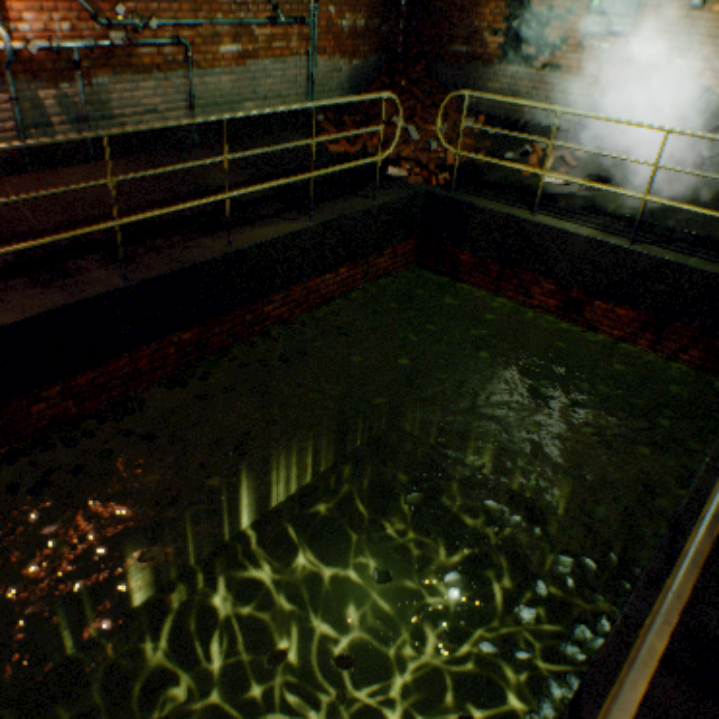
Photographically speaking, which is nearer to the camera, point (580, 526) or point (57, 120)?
point (57, 120)

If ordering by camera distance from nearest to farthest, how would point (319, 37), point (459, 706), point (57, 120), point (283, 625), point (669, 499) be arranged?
1. point (669, 499)
2. point (57, 120)
3. point (459, 706)
4. point (283, 625)
5. point (319, 37)

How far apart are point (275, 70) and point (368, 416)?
5.50 m

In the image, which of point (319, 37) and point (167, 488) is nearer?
point (167, 488)

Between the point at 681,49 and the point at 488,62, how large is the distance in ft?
9.22

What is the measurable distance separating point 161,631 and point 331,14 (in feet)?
29.4

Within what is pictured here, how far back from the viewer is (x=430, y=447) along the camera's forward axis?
10.6 meters

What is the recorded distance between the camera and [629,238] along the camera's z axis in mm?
7646

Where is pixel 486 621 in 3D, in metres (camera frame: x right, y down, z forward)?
(1.75, 3.67, 8.67)

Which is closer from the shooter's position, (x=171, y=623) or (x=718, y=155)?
(x=171, y=623)

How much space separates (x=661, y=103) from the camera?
27.9 ft

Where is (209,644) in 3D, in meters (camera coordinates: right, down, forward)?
(-1.91, 3.61, 7.72)

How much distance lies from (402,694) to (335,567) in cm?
195

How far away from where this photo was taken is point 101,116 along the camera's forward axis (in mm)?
7155

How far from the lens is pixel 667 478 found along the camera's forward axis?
26.9ft

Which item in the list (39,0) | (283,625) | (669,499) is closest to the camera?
(669,499)

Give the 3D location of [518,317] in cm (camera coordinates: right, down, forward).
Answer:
(221, -57, 872)

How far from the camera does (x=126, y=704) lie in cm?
697

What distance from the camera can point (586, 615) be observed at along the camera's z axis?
8472mm

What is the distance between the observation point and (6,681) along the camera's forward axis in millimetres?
6355

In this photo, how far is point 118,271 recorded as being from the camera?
5813mm

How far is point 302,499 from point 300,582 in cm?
123

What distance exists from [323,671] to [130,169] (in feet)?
22.0
